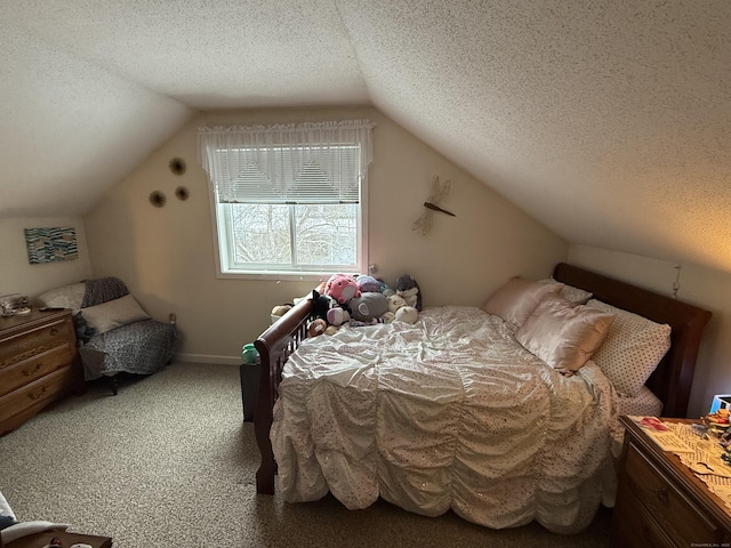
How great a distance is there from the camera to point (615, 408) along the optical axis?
59.7 inches

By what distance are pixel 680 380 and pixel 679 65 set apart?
4.68 feet

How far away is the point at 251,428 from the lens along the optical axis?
229cm

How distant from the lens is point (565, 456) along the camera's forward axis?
58.8 inches

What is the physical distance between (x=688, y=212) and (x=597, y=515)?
4.71 ft

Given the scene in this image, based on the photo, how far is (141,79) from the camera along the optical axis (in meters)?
2.15

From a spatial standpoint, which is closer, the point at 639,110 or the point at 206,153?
the point at 639,110

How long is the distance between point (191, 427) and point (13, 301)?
5.28ft

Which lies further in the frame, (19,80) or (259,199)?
(259,199)

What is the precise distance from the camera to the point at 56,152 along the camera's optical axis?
229cm

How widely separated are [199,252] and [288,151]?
1215 mm

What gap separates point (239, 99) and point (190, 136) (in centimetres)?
65

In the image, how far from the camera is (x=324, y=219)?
2979mm

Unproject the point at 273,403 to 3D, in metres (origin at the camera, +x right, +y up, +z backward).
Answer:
(-0.45, -0.63, -1.69)

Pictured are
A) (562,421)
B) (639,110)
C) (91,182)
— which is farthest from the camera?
(91,182)

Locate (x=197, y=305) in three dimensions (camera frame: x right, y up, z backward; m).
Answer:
(-1.56, -0.29, -3.19)

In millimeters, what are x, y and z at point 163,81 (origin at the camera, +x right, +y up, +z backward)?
(-1279, 1221, -2193)

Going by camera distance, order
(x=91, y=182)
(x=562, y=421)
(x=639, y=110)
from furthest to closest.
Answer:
(x=91, y=182) > (x=562, y=421) > (x=639, y=110)

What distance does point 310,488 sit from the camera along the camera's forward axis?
1.63m

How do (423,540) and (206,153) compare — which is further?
(206,153)

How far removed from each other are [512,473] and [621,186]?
4.15ft

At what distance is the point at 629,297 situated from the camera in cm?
185

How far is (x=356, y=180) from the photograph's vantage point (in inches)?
110
